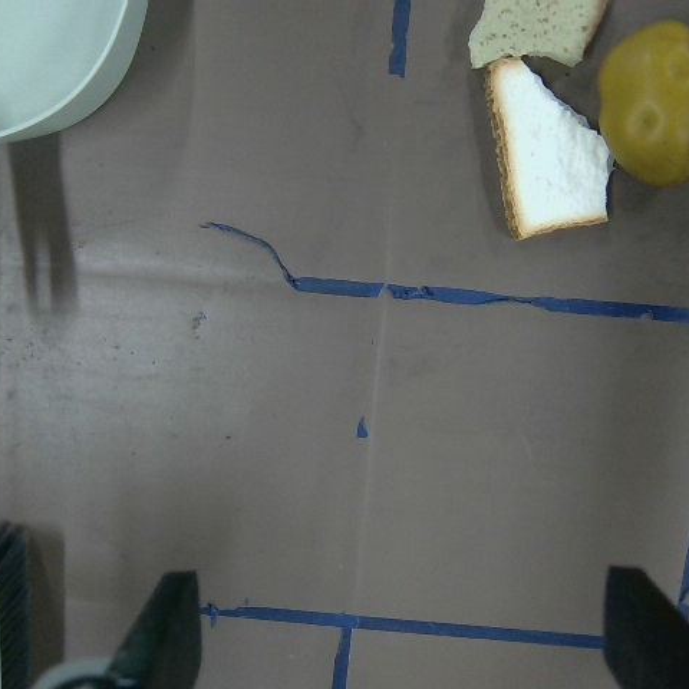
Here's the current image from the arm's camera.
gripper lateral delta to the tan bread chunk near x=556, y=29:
Right by 4.4 in
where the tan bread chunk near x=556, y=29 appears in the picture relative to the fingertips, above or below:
Above
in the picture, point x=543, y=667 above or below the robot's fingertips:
Below
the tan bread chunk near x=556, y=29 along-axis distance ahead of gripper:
10.5 in
